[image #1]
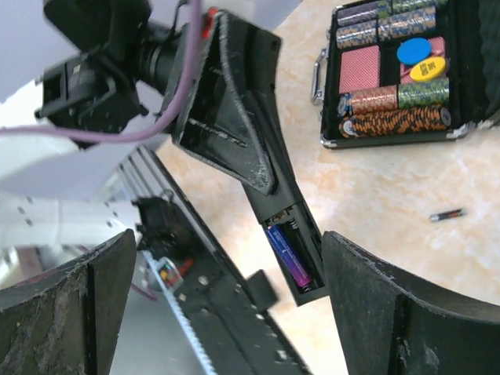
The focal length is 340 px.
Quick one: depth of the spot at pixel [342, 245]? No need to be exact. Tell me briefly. About 12 centimetres.
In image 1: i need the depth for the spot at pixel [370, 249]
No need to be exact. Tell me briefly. The depth is 50 centimetres.
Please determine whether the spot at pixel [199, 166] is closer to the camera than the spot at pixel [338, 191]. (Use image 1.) No.
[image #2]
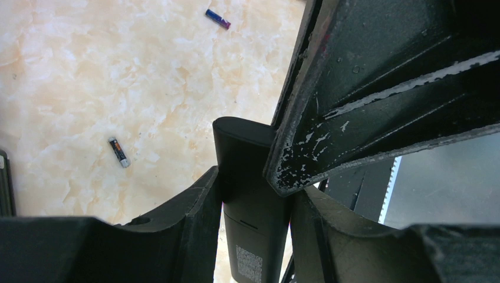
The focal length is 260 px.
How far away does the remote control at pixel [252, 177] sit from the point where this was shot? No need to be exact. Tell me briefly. Around 12 centimetres.
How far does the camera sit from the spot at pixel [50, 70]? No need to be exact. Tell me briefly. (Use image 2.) Its depth is about 33 centimetres.
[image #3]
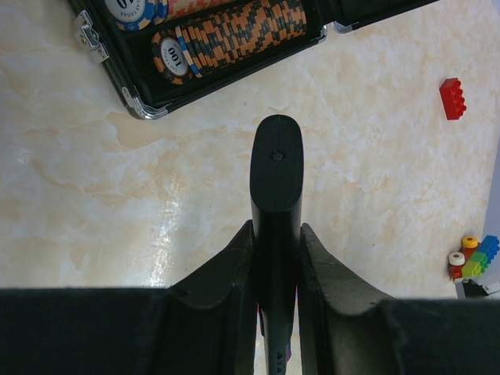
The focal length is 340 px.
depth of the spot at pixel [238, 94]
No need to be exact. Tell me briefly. Around 32 centimetres.
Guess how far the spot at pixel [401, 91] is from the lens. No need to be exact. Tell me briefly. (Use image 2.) Looks like 8 centimetres.
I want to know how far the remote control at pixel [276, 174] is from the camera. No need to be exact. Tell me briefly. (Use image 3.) The depth is 10 centimetres.
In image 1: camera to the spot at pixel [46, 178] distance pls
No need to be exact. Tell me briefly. 73 centimetres.
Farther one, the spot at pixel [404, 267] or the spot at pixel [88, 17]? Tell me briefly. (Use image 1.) The spot at pixel [404, 267].
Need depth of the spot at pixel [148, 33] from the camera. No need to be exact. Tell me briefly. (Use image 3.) 24 centimetres.
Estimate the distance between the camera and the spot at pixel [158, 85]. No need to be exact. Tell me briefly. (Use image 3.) It's roughly 25 centimetres from the lens.
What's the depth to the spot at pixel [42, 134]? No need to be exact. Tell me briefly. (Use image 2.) The camera is 31 centimetres from the spot at pixel [42, 134].
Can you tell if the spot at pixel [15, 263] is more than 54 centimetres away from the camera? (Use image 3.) No.
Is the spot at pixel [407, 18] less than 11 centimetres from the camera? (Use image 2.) Yes.
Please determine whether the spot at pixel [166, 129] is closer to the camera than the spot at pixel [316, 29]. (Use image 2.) No.
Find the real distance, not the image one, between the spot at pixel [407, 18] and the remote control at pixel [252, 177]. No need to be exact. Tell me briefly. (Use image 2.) approx 8 centimetres
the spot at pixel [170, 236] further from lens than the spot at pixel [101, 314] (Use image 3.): Yes.
